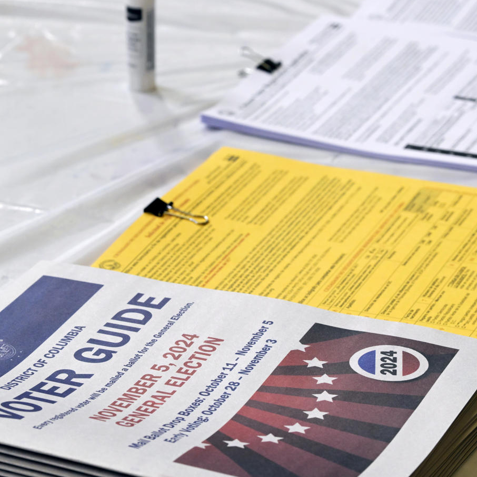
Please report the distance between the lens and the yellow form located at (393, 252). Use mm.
800 mm.
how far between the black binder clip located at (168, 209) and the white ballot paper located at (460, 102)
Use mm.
214 mm.
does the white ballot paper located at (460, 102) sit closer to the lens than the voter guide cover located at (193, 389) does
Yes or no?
No.
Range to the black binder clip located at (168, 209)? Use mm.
845 mm.
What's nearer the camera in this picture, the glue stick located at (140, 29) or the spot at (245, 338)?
The spot at (245, 338).
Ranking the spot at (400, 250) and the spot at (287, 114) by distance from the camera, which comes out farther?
The spot at (287, 114).
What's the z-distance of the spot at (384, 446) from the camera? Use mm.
641 mm.
